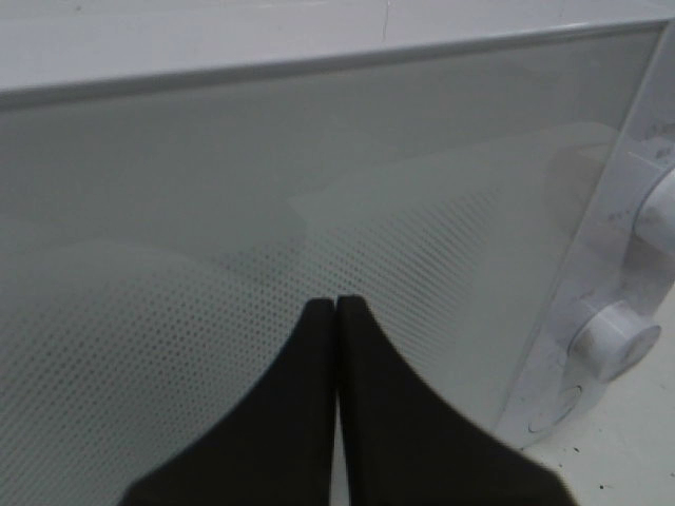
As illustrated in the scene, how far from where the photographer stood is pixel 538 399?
24.0 centimetres

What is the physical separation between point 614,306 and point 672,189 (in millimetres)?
66

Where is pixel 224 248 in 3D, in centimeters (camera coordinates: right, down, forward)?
(-2.5, 0.4, 11.5)

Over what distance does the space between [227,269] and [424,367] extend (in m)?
0.089

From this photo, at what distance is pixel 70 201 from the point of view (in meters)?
0.097

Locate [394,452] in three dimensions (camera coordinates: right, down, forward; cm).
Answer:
(0.7, 2.7, 6.3)

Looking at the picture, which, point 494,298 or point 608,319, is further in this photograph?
point 608,319

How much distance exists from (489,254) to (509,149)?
36mm

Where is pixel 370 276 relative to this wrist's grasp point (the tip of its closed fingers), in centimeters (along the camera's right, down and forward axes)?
(1.0, -1.9, 2.0)

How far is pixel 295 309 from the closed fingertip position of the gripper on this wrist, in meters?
0.020

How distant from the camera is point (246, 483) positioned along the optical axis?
56 mm

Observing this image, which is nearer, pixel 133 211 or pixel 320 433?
pixel 320 433

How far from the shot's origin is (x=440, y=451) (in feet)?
0.206

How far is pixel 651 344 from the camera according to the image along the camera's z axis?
0.709 ft

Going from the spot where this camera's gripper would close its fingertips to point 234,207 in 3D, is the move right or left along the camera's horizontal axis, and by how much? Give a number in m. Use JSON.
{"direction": "left", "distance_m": 0.022}

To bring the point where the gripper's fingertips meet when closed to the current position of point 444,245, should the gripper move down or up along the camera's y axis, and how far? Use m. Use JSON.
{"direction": "up", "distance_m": 0.027}

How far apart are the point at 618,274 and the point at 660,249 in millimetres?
30

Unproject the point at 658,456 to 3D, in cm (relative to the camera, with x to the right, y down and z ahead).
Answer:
(18.5, 13.0, 30.1)

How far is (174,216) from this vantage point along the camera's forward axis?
0.106 metres

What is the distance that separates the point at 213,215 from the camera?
110mm

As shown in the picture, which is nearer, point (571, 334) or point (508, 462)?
point (508, 462)

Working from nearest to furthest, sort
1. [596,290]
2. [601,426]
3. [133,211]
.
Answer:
[133,211] → [596,290] → [601,426]

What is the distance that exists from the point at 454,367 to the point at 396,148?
0.099 m

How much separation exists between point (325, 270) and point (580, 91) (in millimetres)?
81

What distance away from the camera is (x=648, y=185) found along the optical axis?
6.78 inches

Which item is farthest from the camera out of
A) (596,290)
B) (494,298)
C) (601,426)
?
(601,426)

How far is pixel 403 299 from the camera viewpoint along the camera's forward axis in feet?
0.501
